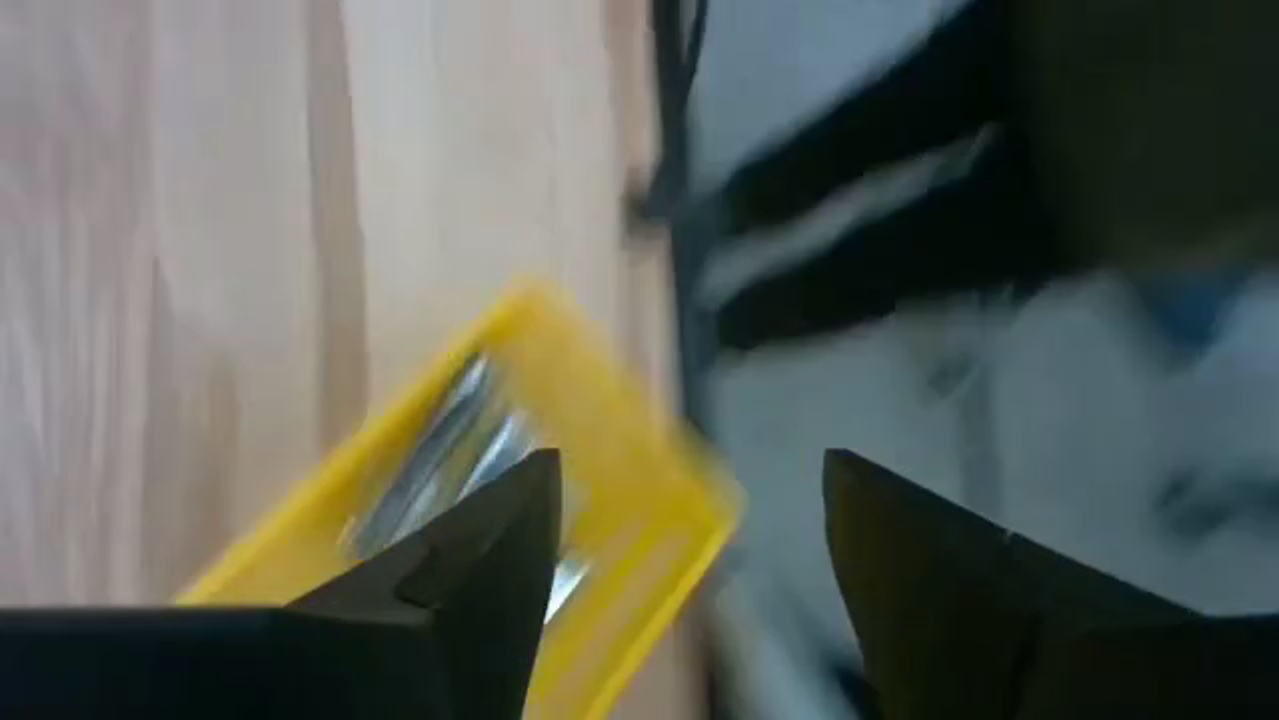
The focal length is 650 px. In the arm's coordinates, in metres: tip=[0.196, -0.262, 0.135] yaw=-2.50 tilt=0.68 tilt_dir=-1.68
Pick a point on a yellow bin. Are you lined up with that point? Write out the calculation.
Yellow bin: pixel (654, 519)
Spot straight below the gripper: (481, 466)
Offset right in the picture ≈ 0.059 m
Offset up in the picture ≈ -0.019 m
Picture right, in the arm's axes = (cos(yaw), sin(yaw)) = (cos(-2.50), sin(-2.50)) = (-0.801, -0.598)
Picture up, in the arm's axes = (-sin(yaw), cos(yaw)) = (0.598, -0.801)
Move = offset right × picture right + offset up × picture up = 0.059 × (-0.801, -0.598) + (-0.019) × (0.598, -0.801) = (-0.059, -0.020) m
Goal = tip + move = (0.196, -0.262) + (-0.059, -0.020) = (0.137, -0.282) m
Distance to move = √((-0.059)² + (-0.020)²) = 0.062 m
Lined up (within 0.02 m)? 0.062 ≥ 0.02, so no
